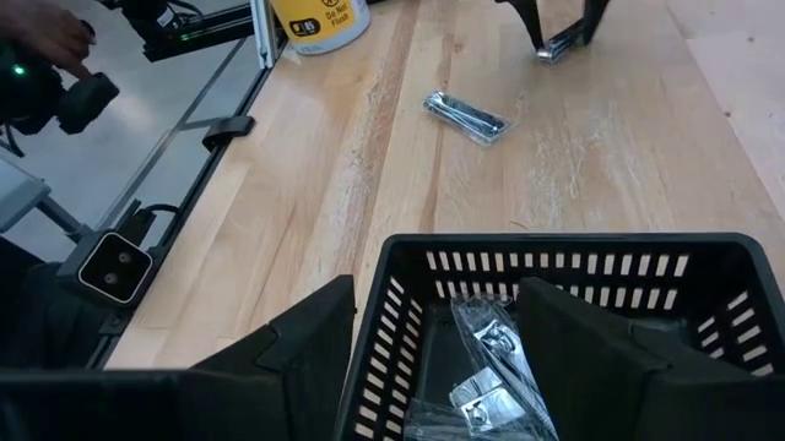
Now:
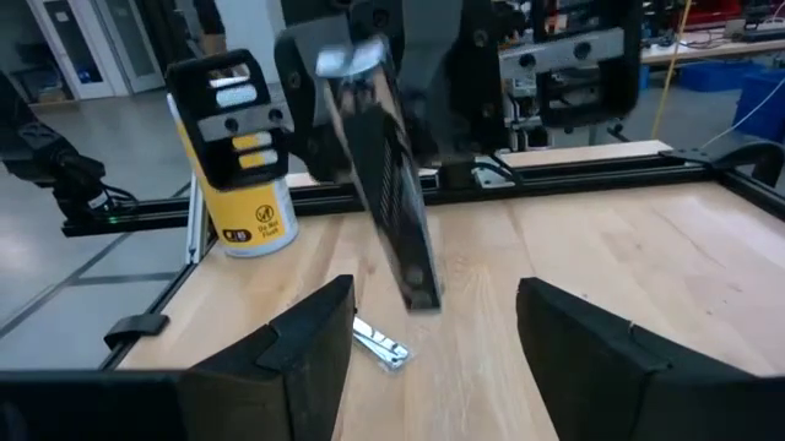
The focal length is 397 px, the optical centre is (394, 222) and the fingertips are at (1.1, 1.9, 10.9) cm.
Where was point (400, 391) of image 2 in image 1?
[497, 161]
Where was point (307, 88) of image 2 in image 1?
out of view
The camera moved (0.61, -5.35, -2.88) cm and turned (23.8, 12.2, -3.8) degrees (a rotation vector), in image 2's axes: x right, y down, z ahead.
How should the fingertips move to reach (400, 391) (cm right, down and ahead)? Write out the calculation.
In image 1: (497, 161)
Lens distortion: small
Without the rotation = (497, 161) rotated by (-23.8, -12.2, 3.8) degrees = (409, 333)
Parallax in y = 333 − 391 = -58 px
Pixels from centre = 333 − 222 = 111 px
Depth = (focal length × move down − pixels from centre × move ahead) / parallax = (397 × (-5.35) − 111 × (-2.88)) / (-58) = (-2123.95 − (-319.68)) / (-58) = -1804.27 / (-58) = 31.1 cm
Right of the camera = (x − centre x) × depth / focal length = (400 − 394) × 31.1 / 397 = 0.5 cm
Down from the camera = (y − centre y) × depth / focal length = (391 − 222) × 31.1 / 397 = 13.2 cm
From the fingertips = (right, down, depth) − fingertips = (0.5, 13.2, 31.1) − (1.1, 1.9, 10.9) = (-0.6, 11.3, 20.2) cm
If I closed now, would that point be between the fingertips? no
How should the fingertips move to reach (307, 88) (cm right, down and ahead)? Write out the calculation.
In image 1: out of view, so can't triangulate
Depth by eye ≈ 14.3 cm
Right of the camera = (x − centre x) × depth / focal length = (307 − 394) × 14.3 / 397 = -3.1 cm
Down from the camera = (y − centre y) × depth / focal length = (88 − 222) × 14.3 / 397 = -4.8 cm
From the fingertips = (right, down, depth) − fingertips = (-3.1, -4.8, 14.3) − (1.1, 1.9, 10.9) = (-4.2, -6.7, 3.4) cm
If I closed now, would that point be between the fingertips? no
